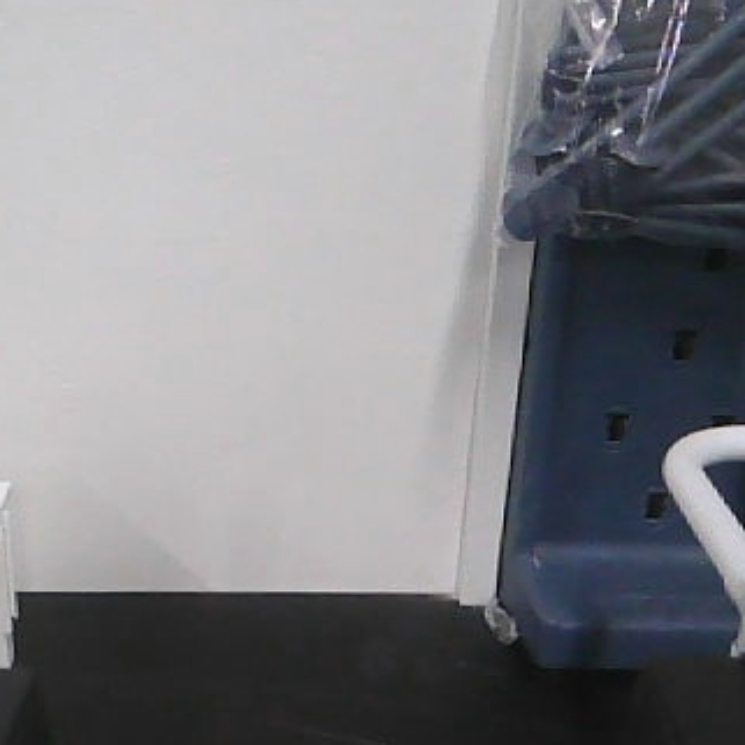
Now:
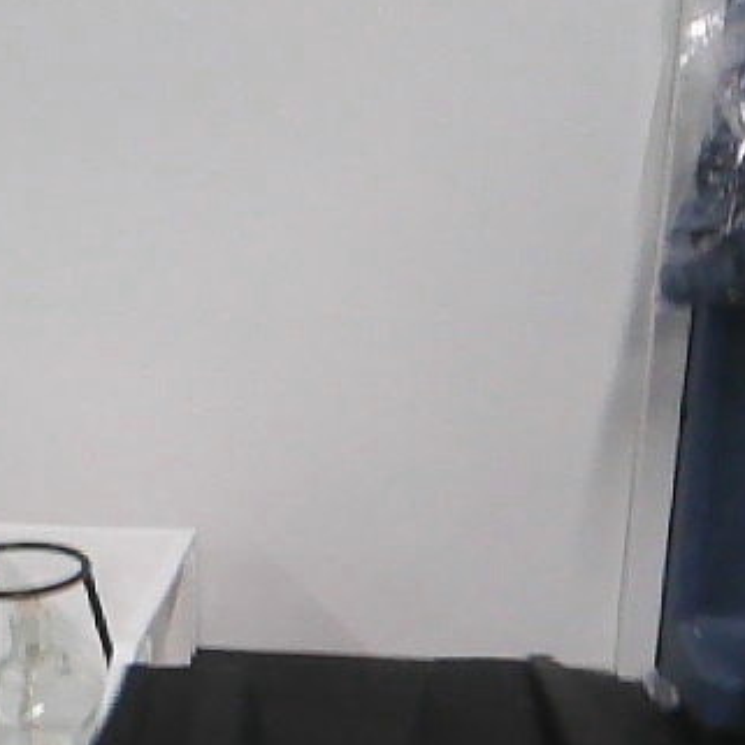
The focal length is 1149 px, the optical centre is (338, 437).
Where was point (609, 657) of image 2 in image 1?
[451, 583]
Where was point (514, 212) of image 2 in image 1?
[346, 123]
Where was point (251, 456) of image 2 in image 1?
[69, 391]
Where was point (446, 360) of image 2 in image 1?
[278, 286]
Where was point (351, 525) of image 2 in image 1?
[183, 460]
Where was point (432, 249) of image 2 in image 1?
[258, 165]
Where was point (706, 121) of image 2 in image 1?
[554, 26]
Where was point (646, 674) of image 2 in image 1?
[487, 605]
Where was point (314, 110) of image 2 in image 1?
[114, 4]
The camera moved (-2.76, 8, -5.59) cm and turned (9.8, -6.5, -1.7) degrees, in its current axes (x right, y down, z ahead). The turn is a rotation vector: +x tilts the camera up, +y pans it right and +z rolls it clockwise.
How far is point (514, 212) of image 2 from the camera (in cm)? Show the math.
In image 1: (346, 123)
Lens distortion: small
Without the rotation = (346, 123) rotated by (-9.8, 6.5, 1.7) degrees = (481, 328)
Disparity in y = 328 - 212 = 116 px
Pixels from centre = 328 - 437 = -109 px
Depth = (focal length × move down - pixels from centre × move ahead) / disparity = (1149 × 8 - (-109) × (-5.59)) / 116 = (9192 - 609.31) / 116 = 8582.69 / 116 = 74.0 cm
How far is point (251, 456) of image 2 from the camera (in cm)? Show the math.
In image 1: (69, 391)
Lens distortion: small
Without the rotation = (69, 391) rotated by (-9.8, 6.5, 1.7) degrees = (201, 582)
Disparity in y = 582 - 456 = 126 px
Pixels from centre = 582 - 437 = 145 px
Depth = (focal length × move down - pixels from centre × move ahead) / disparity = (1149 × 8 - 145 × (-5.59)) / 126 = (9192 - (-810.55)) / 126 = 10002.55 / 126 = 79.4 cm
